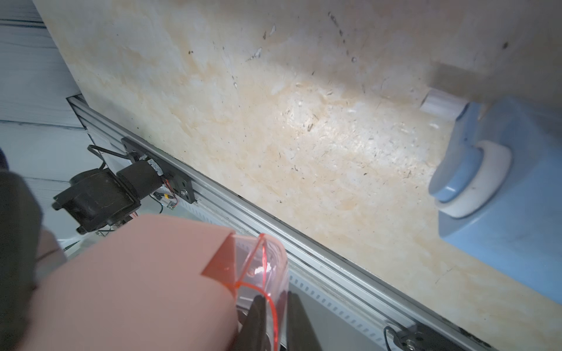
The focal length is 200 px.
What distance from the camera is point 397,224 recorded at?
0.197 m

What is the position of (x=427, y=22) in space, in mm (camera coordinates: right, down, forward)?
(87, -88, 113)

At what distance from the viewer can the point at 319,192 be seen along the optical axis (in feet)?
0.747

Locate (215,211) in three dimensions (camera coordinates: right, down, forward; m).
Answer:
(-0.121, 0.045, 0.386)

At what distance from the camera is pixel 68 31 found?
0.321 meters

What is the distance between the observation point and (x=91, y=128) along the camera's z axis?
1.576ft

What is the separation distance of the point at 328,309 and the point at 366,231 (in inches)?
8.15

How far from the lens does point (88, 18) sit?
275 millimetres

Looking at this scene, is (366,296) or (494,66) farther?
(366,296)

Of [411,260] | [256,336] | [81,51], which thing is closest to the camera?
[256,336]

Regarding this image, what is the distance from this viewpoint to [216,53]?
198mm

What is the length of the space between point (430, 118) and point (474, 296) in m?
0.181

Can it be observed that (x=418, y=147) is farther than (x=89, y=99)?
No

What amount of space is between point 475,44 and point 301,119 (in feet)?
0.387

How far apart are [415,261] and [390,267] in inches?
1.24

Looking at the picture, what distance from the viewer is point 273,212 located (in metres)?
0.298

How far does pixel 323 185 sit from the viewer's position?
0.219 meters

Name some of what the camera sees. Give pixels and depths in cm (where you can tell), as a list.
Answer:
- pink pencil sharpener [122, 289]
- blue sharpener [502, 198]: 7.7 cm
- tray [262, 268]
